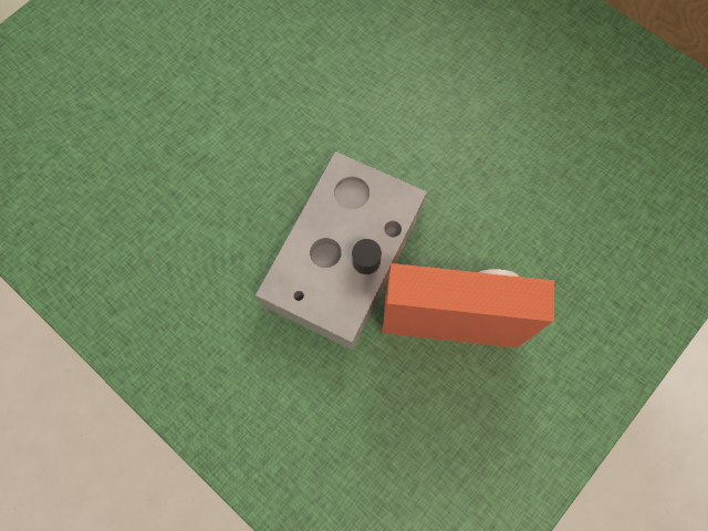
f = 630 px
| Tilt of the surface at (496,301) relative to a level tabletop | 0 deg |
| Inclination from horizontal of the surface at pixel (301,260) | 0 deg |
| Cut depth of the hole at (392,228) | 2.1 cm |
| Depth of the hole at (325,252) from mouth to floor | 2.1 cm |
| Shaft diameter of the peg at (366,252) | 3.2 cm |
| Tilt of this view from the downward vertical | 18 deg |
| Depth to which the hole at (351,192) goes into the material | 1.0 cm |
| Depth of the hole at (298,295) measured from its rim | 2.2 cm |
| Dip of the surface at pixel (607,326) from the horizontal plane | 0 deg |
